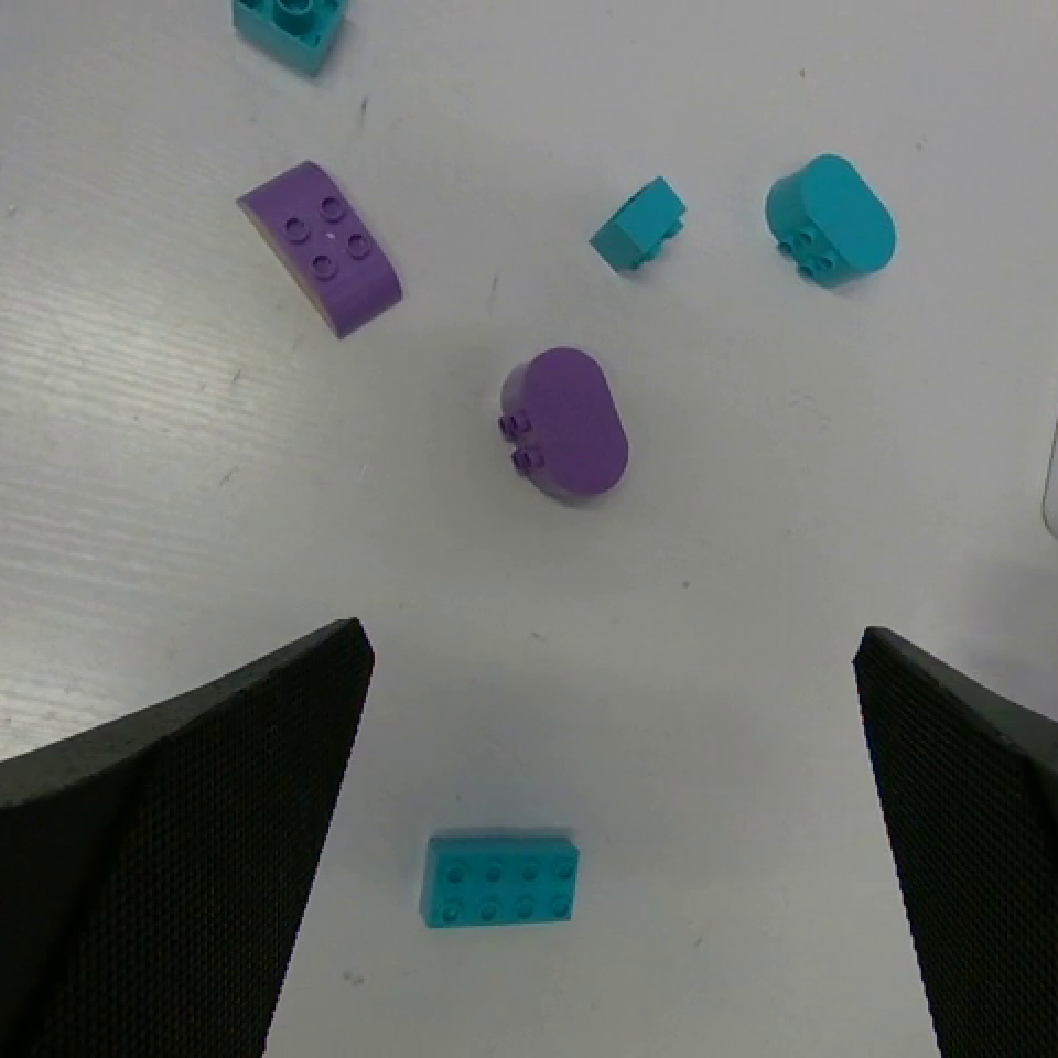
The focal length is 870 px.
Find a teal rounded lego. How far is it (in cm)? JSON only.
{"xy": [829, 221], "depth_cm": 40.8}
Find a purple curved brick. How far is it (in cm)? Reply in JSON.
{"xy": [565, 430], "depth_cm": 35.4}
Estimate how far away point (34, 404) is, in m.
0.301
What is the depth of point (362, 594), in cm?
35.0
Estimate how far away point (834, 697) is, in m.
0.453
